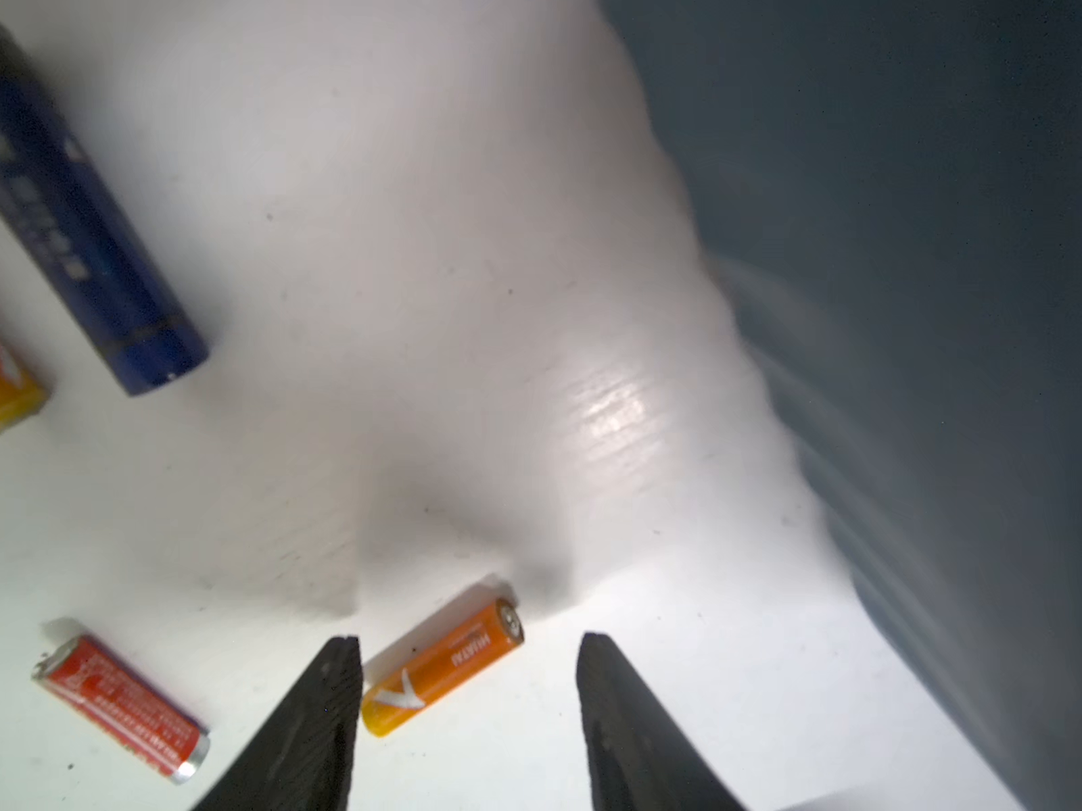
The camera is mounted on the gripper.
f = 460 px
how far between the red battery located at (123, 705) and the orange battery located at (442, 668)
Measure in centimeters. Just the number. 7.5
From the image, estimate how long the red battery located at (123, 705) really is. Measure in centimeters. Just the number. 4.3
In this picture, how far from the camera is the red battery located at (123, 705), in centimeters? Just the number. 10.5
